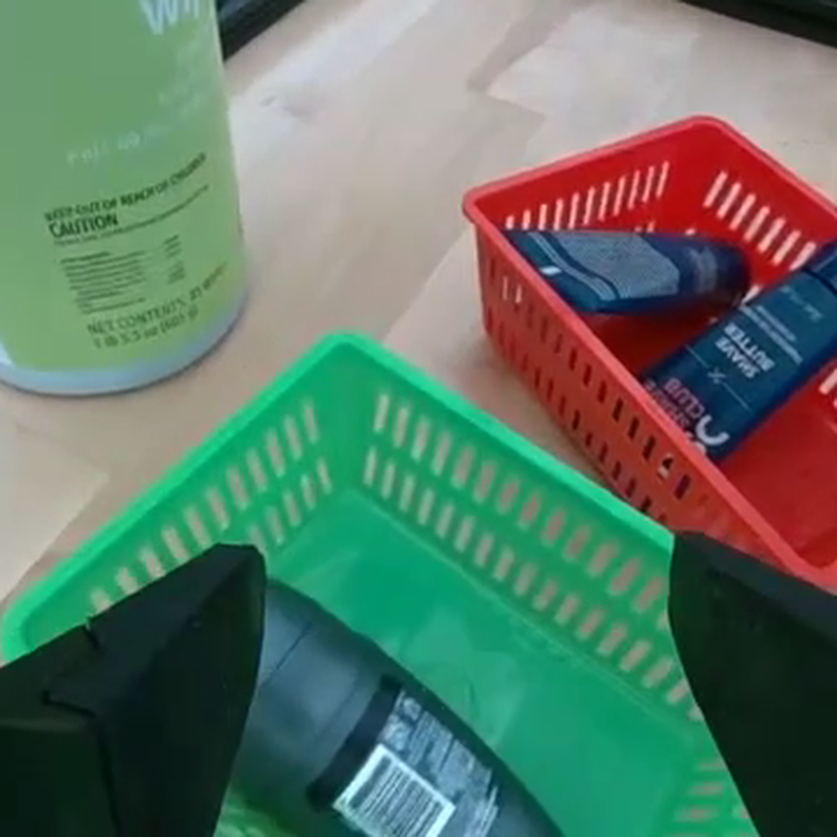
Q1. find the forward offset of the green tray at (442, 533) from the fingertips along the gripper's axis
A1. about 10.8 cm

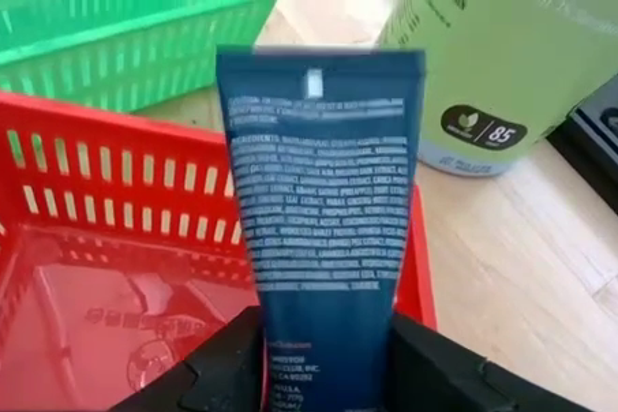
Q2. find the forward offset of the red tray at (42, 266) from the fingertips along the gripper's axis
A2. about 4.9 cm

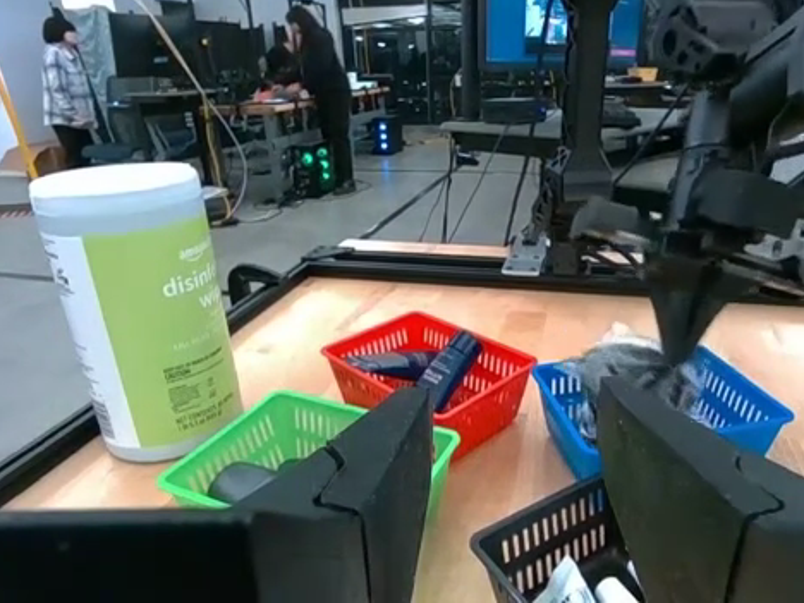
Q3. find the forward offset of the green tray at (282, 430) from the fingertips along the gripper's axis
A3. about 26.9 cm

